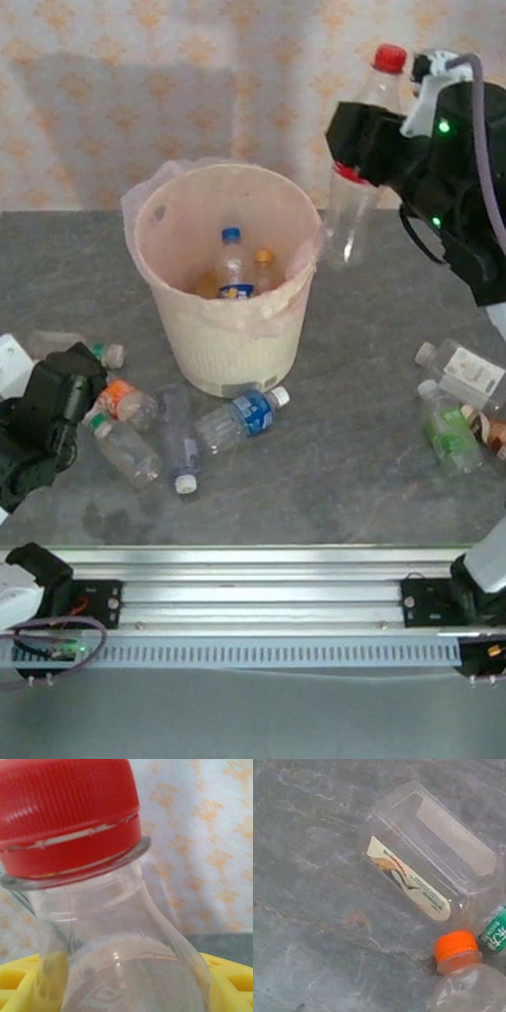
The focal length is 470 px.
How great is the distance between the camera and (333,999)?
0.317 m

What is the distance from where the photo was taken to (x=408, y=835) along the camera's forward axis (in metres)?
0.323

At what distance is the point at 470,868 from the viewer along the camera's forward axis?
1.061 feet

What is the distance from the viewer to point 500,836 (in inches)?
15.92

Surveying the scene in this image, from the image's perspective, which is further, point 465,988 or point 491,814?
point 491,814

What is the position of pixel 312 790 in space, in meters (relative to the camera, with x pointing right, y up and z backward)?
(-0.052, 0.077, -0.393)

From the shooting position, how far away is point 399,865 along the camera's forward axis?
0.327 m

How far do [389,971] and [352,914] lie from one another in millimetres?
50

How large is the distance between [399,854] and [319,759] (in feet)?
0.449

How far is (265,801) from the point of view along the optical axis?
38.1cm

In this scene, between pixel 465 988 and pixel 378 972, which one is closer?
pixel 465 988

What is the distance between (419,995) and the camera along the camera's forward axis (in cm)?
32.6

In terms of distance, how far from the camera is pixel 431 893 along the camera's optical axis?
0.320 meters

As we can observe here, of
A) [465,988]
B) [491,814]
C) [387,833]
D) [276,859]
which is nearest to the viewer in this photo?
[465,988]

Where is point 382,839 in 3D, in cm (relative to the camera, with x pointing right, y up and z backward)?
(0.2, 3.2, -32.7)

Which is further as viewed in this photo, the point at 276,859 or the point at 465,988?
the point at 276,859

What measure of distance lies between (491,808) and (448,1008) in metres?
0.204

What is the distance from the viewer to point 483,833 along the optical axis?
1.321ft

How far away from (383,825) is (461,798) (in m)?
0.123

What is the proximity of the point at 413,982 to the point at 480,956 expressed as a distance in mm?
51

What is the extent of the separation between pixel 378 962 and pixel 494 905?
0.297 ft

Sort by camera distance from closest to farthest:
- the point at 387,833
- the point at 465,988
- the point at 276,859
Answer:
1. the point at 465,988
2. the point at 387,833
3. the point at 276,859

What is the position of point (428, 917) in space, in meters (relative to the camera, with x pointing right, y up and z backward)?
(0.036, -0.024, -0.346)
